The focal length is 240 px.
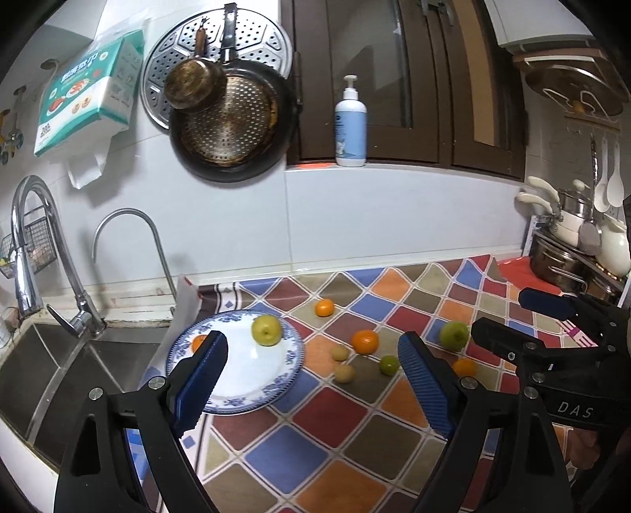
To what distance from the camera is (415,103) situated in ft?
1.406

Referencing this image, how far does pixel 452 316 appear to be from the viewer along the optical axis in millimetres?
401

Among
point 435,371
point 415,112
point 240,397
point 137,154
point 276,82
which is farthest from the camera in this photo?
point 415,112

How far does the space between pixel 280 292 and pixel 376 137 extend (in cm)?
39.0

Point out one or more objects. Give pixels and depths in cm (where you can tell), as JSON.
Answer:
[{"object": "yellow-green apple", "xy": [266, 330], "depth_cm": 34.8}, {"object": "steel sink", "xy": [59, 363]}, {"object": "blue-and-white plate", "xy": [252, 387], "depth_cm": 29.1}, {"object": "soap bottle", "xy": [350, 126], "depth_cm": 39.0}]

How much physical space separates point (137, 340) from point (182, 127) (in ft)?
1.363

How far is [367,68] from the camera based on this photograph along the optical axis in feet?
1.285

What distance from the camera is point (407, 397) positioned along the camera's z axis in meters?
0.267

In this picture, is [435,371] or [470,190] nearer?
[435,371]

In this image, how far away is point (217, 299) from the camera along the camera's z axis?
47.2cm

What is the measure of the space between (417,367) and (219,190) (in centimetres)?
42.6

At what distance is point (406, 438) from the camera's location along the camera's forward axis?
212 millimetres

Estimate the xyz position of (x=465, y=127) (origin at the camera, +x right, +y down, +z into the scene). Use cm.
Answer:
(39.4, -36.3, 45.6)

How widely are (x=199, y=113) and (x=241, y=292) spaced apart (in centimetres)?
34.3

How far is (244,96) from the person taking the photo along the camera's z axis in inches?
11.75

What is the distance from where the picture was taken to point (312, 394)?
28.5 centimetres

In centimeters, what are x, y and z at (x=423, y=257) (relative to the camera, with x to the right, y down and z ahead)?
(25.7, -2.5, 52.0)

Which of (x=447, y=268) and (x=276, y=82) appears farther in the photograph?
(x=447, y=268)
